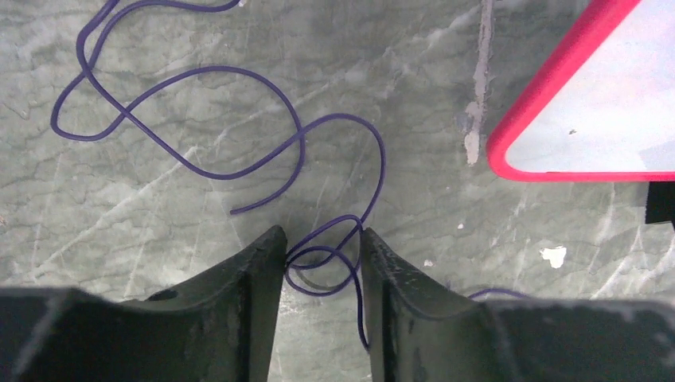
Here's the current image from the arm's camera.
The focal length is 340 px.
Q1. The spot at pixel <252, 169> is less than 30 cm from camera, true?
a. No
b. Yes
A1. b.

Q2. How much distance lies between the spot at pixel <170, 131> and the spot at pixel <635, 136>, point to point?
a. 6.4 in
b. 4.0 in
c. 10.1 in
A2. a.

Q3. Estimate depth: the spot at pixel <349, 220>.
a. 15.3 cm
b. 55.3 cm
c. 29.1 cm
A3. a.

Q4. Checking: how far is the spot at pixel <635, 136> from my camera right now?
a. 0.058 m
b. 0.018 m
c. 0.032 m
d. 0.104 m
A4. d.

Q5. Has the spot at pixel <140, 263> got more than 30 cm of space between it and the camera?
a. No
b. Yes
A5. a.

